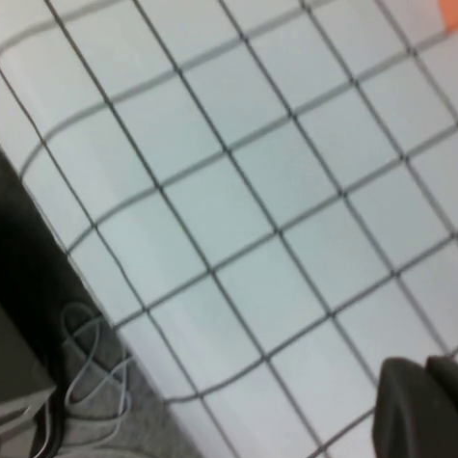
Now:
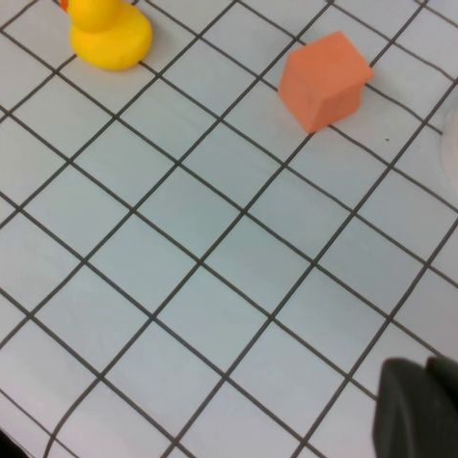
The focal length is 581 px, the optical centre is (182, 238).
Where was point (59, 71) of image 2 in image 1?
out of view
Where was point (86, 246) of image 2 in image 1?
[184, 52]
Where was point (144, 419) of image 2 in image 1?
[187, 241]
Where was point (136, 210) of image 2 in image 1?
[246, 35]
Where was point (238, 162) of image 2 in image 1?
[367, 25]
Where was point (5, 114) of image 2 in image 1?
out of view
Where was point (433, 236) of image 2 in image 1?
out of view
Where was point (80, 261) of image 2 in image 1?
[173, 66]
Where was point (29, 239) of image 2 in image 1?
[129, 22]
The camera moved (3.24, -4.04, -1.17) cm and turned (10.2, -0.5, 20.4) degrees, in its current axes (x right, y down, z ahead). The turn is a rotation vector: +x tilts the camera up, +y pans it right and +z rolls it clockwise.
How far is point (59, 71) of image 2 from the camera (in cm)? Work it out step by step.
Match in image 1: out of view, so can't triangulate
Depth by eye ≈ 36.0 cm
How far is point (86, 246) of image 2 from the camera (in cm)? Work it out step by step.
Match in image 1: (184, 52)
Lens distortion: small
Without the rotation = (184, 52) rotated by (-10.2, 0.5, -20.4) degrees = (144, 168)
Disparity in y = 168 - 246 = -78 px
Pixels from centre = 168 - 238 = -70 px
Depth = (focal length · move down - pixels from centre · move ahead) / disparity = (581 · (-4.04) - (-70) · (-1.17)) / (-78) = (-2347.24 - 81.9) / (-78) = -2429.14 / (-78) = 31.1 cm
